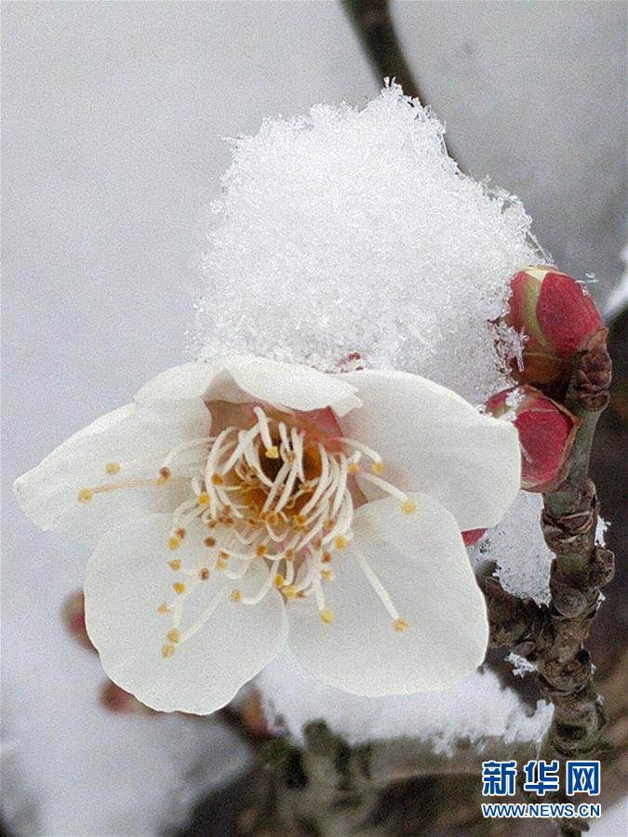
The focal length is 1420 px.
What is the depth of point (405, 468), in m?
0.073
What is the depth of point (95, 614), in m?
0.074
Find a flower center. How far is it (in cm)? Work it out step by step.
Pixel: (268, 508)
Edges: (81, 499), (385, 480)
Span in pixels = sqrt((385 - 81)**2 + (499 - 480)**2) = 305 px
Actual span ~ 1.6 cm
Depth = focal length * actual span / span in pixels = 1420 * 1.6 / 305 = 7.4 cm
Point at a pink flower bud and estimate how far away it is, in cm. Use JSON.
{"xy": [550, 323], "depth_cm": 7.4}
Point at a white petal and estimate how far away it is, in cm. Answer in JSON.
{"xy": [253, 385], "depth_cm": 6.8}
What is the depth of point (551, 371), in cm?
7.5
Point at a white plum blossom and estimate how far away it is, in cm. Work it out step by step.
Pixel: (280, 530)
Edges: (42, 526), (496, 523)
Span in pixels = sqrt((496 - 42)**2 + (526 - 523)**2) = 454 px
Actual span ~ 2.3 cm
Depth = focal length * actual span / span in pixels = 1420 * 2.3 / 454 = 7.2 cm
